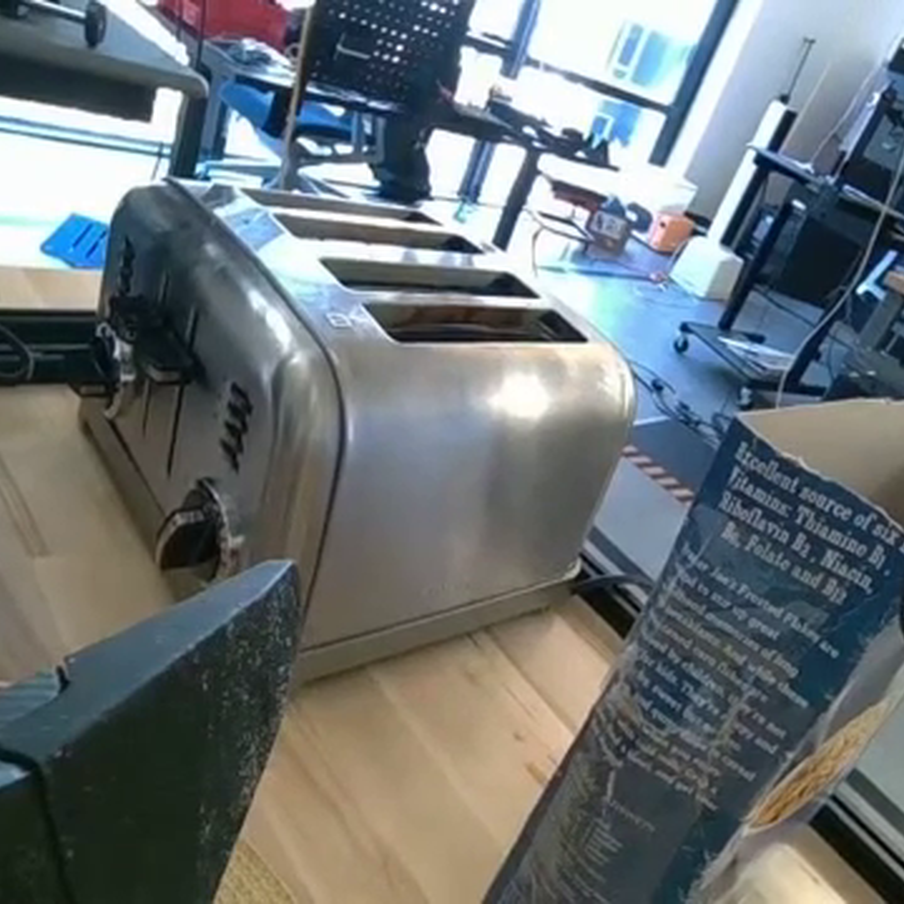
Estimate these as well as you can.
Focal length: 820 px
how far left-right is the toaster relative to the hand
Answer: left: 8.9 centimetres
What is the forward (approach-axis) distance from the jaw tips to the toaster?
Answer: 25.0 centimetres
